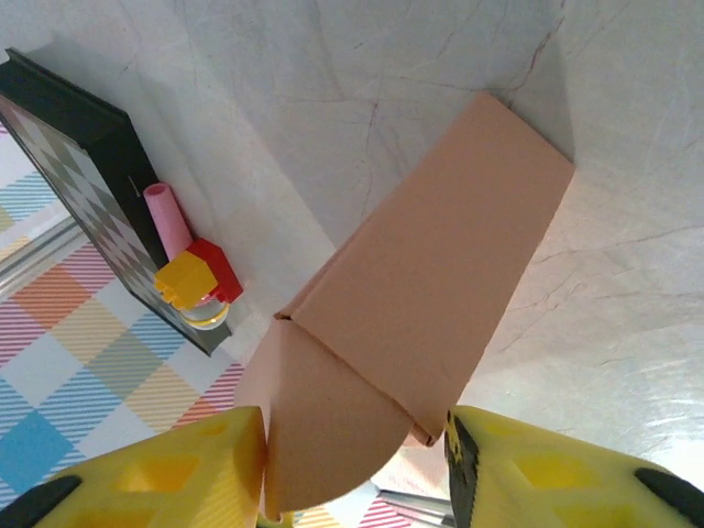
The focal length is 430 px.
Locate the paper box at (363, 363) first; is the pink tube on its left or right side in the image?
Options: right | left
left
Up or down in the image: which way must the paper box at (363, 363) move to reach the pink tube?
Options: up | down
up
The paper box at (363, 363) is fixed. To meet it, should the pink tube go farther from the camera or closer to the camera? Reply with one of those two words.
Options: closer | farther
closer
